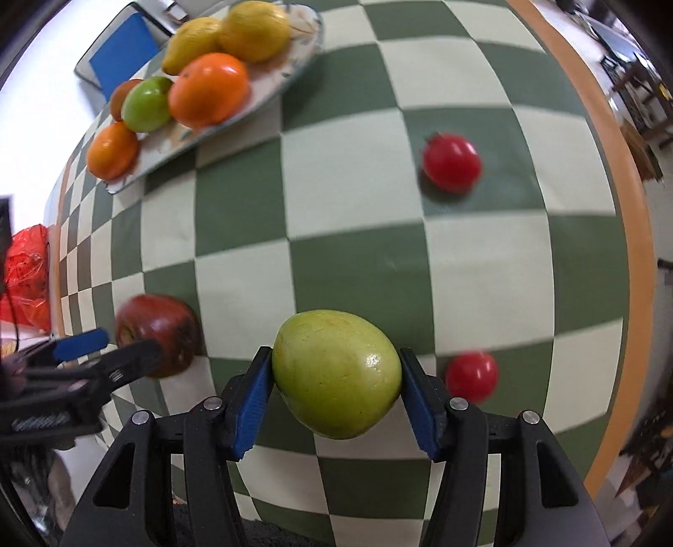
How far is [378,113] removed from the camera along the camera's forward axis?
13.3 centimetres

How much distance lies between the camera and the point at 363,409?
0.276 ft

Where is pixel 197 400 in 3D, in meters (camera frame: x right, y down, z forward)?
(-0.113, 0.095, 0.179)

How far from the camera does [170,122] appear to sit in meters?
0.169

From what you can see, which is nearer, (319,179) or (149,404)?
(319,179)

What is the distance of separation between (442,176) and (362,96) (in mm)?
79

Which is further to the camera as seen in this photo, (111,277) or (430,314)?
(111,277)

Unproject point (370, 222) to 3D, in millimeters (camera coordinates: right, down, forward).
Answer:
(20, -35, 138)

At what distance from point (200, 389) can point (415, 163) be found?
0.221m

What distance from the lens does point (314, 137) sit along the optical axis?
0.144 m

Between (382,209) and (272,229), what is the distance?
6.6 cm

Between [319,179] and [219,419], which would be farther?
[319,179]

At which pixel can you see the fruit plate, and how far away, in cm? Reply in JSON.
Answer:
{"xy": [295, 72], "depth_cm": 12.7}

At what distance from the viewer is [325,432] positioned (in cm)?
9.0

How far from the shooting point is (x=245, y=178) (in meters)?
0.158

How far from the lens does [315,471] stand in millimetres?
153

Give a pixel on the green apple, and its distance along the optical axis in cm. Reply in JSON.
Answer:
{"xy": [337, 373], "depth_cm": 8.5}

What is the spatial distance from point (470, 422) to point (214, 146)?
8.87 inches

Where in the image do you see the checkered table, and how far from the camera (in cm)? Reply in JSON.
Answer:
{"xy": [484, 261], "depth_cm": 12.2}

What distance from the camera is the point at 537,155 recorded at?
10.7cm
